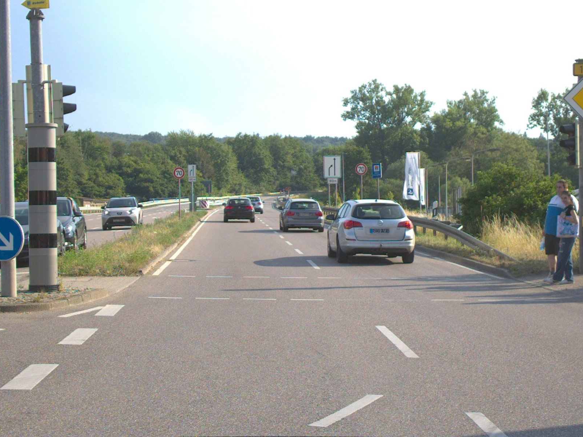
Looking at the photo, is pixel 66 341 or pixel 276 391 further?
pixel 66 341

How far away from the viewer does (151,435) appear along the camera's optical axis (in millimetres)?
7926

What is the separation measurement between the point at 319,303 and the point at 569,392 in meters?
8.38

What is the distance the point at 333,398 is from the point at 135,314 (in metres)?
6.82

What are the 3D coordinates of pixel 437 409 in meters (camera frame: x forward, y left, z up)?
(8.97, -1.04, -1.36)

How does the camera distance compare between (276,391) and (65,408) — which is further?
(276,391)

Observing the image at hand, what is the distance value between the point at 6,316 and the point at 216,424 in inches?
298

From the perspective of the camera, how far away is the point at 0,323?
14.5m

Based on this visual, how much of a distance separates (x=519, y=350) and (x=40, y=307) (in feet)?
21.3

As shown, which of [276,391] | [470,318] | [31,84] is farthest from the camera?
[31,84]

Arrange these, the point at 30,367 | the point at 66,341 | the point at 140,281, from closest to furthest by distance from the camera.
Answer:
the point at 30,367 < the point at 66,341 < the point at 140,281

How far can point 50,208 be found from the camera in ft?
57.1

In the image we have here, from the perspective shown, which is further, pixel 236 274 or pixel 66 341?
pixel 236 274

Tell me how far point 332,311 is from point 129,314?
277cm

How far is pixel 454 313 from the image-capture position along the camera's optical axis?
16.4 metres

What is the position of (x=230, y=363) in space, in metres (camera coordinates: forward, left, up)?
(11.63, 0.57, -1.34)

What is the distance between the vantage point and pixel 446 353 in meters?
12.3

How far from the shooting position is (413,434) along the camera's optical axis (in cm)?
803

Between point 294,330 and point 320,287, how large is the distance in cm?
647

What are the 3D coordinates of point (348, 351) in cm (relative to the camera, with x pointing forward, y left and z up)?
(1243, -57, -131)

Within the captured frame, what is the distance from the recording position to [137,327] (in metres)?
14.4

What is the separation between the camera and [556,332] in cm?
1422

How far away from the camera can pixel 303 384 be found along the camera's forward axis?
33.5 feet
